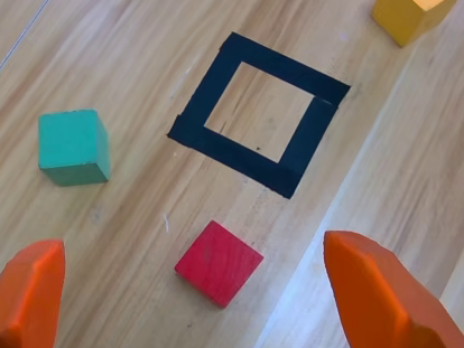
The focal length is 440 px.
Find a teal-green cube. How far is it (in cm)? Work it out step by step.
Position in the image: (73, 142)
Opposite edges: (70, 111), (75, 185)
Span in the image = √((75 − 70)² + (185 − 111)²) = 74 px
Real span ≈ 5.4 cm
Distance = focal length × real span / span in the image = 440 × 5.4 / 74 = 32.1 cm
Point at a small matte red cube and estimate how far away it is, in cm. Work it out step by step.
Position in the image: (217, 263)
Opposite edges: (193, 244), (244, 283)
Span in the image = √((244 − 193)² + (283 − 244)²) = 64 px
Real span ≈ 3.9 cm
Distance = focal length × real span / span in the image = 440 × 3.9 / 64 = 26.8 cm
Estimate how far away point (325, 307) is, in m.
0.300
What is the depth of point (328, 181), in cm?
31.8
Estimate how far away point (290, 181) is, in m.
0.321
